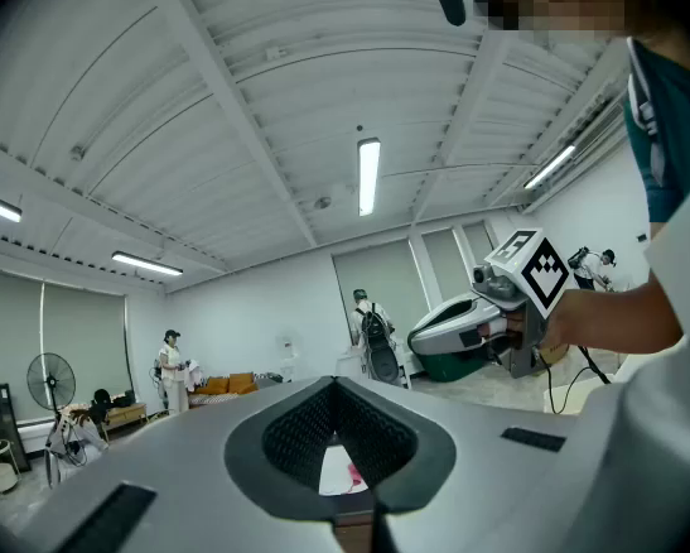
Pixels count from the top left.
| the surface at x=300, y=224 or the surface at x=401, y=203 in front | The surface at x=300, y=224. |
| real distance the surface at x=283, y=231 to the surface at x=322, y=160 | 1.57m. |
| distance between the surface at x=440, y=356 and the surface at x=300, y=224 | 2.92m. |
| viewer distance to the surface at x=283, y=231 | 3.14m. |
| the surface at x=440, y=356 range from camera | 2.64m. |
| viewer distance to the surface at x=230, y=312 | 3.60m. |
| distance from camera to the surface at x=322, y=160 | 1.89m. |
| depth to the surface at x=342, y=270 | 3.82m. |
